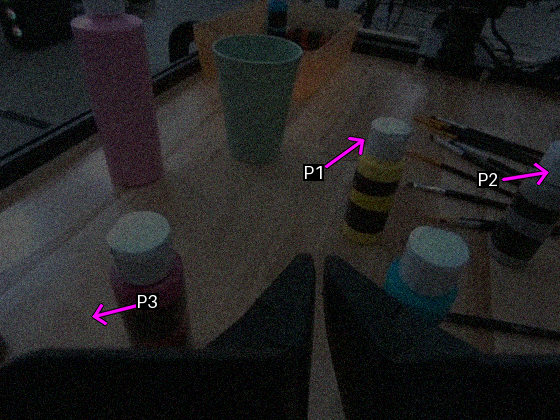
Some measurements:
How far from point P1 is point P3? 0.337 m
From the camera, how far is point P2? 0.257 m
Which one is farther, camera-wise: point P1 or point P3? Point P1
